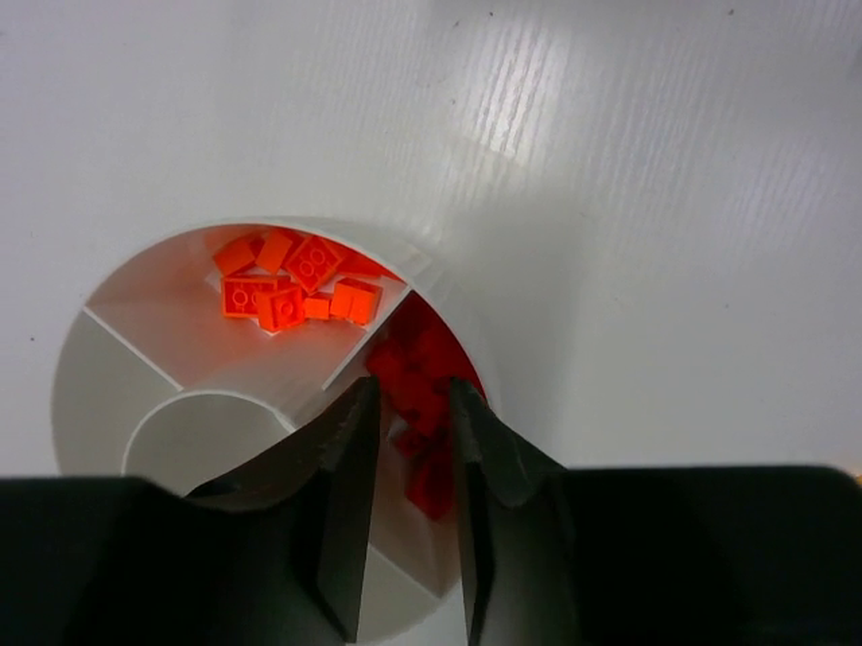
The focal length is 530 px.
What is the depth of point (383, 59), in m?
0.224
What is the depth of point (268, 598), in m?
0.060
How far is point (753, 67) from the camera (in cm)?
20.9
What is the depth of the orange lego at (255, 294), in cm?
23.1
